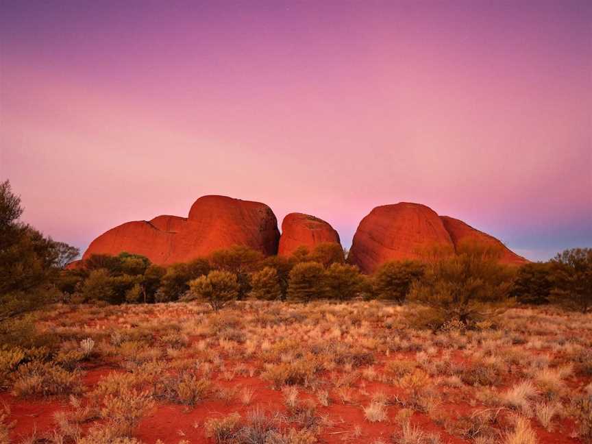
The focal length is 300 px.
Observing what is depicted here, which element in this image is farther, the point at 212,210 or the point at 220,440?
the point at 212,210

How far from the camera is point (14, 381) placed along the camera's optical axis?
5824 mm

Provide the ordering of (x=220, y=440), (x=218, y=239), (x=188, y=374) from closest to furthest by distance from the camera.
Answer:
1. (x=220, y=440)
2. (x=188, y=374)
3. (x=218, y=239)

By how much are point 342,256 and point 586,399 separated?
4233cm

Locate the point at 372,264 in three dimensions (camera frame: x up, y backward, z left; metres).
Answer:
(-7.64, -54.00, -13.85)

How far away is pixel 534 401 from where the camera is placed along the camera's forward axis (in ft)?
17.5

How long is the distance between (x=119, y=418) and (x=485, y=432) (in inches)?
205

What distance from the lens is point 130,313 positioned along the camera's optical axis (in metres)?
18.4

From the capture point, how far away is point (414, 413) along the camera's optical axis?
4996 millimetres

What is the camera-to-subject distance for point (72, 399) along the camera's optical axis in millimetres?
4949

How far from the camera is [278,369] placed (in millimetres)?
6430

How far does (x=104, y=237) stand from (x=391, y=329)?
70.7m

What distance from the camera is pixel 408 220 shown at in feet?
183

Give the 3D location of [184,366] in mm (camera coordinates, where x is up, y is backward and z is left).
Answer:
(-3488, -7168, 2680)

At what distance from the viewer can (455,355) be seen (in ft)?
28.3

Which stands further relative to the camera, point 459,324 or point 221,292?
point 221,292

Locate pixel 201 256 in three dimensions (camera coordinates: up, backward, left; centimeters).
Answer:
(-496, -4266, 1359)

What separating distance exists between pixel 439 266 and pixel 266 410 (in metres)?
10.5

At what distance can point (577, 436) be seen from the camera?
168 inches

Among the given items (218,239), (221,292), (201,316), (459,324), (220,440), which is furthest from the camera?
(218,239)

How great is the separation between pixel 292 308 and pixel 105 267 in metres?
25.4

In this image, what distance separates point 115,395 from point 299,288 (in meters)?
22.9

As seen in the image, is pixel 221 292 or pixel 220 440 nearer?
pixel 220 440
